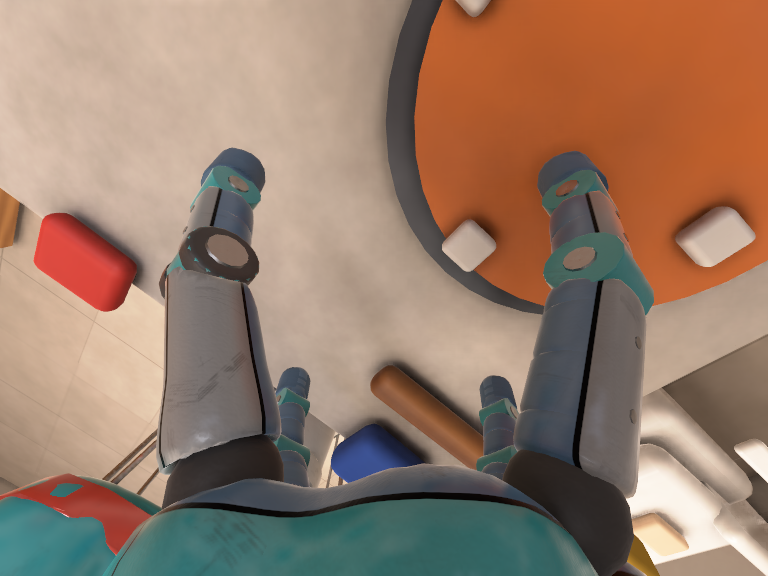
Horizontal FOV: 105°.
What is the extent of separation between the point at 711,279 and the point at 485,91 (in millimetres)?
121

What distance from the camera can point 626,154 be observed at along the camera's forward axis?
0.361 feet

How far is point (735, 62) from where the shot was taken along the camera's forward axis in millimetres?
95

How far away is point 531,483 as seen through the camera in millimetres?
41

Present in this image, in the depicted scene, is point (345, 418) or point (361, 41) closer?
point (361, 41)

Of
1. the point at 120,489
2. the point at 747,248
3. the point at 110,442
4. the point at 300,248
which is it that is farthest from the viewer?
the point at 110,442

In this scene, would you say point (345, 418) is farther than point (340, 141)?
Yes

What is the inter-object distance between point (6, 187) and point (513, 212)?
0.322m

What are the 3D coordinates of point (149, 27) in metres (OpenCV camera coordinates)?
(-0.117, -0.130, 0.147)

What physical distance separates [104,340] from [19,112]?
1891mm

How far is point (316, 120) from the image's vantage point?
5.98 inches

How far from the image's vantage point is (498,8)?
0.326 feet

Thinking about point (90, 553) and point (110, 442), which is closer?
point (90, 553)

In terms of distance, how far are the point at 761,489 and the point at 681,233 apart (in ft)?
6.415

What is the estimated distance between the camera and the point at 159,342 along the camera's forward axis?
148.5cm

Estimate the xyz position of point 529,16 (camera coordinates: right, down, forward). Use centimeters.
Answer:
(4.9, -9.1, 9.9)

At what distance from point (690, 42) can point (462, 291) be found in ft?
0.414

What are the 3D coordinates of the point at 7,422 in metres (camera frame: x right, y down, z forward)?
(-2.620, 0.936, 2.053)

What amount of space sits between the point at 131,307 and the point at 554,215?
1845 mm

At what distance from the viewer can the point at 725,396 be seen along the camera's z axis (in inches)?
43.59

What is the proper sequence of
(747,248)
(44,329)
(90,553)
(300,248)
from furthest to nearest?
(44,329), (90,553), (300,248), (747,248)

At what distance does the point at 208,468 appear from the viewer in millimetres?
40

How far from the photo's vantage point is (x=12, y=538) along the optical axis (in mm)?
193
